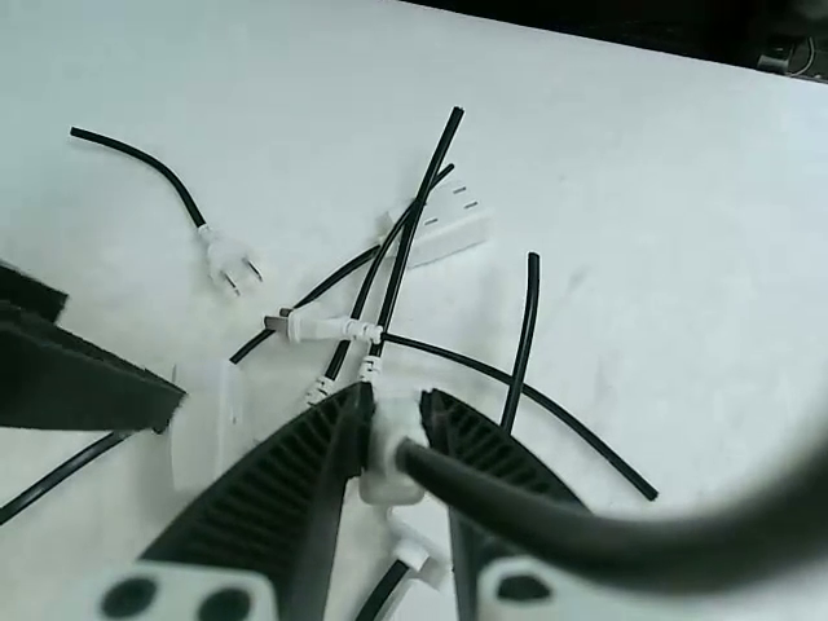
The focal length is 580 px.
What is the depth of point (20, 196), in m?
0.333
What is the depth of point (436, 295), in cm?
28.4
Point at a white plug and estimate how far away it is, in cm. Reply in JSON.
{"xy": [234, 272], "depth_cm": 28.4}
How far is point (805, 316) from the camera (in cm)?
27.2
